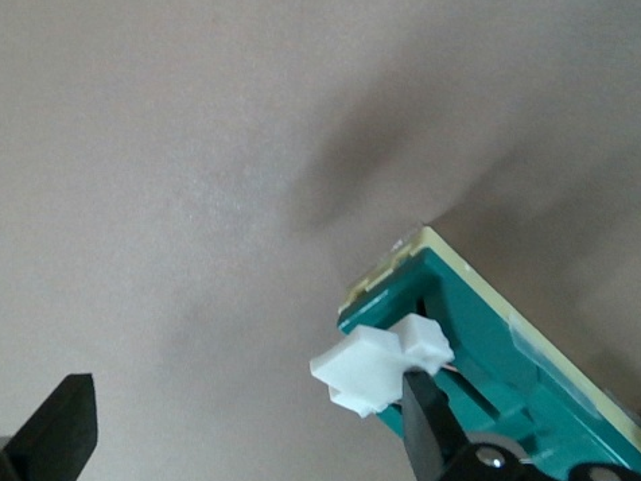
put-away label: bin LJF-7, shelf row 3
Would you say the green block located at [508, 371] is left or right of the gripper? right
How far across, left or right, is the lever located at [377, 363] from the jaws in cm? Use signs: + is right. +4
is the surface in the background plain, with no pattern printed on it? yes, it's a plain surface.
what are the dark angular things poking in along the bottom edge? they look like the fingers of a gripper.
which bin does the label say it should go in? bin LJF-7
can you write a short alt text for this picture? a teal object with a cream edge and a chunky white piece on it, against a greyish surface.
